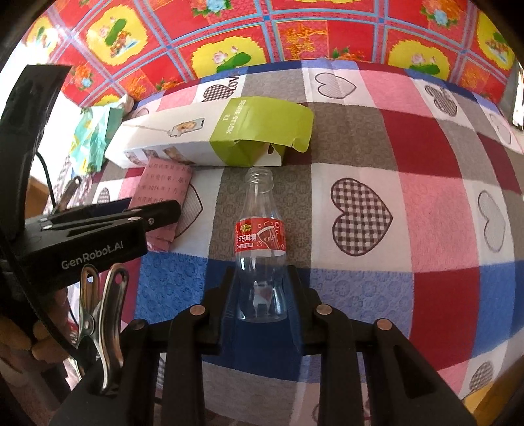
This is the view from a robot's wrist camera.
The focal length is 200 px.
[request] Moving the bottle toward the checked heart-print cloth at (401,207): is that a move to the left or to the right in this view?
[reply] right
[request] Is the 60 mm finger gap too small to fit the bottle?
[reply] No.
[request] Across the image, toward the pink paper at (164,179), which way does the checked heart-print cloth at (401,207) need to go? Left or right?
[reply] left
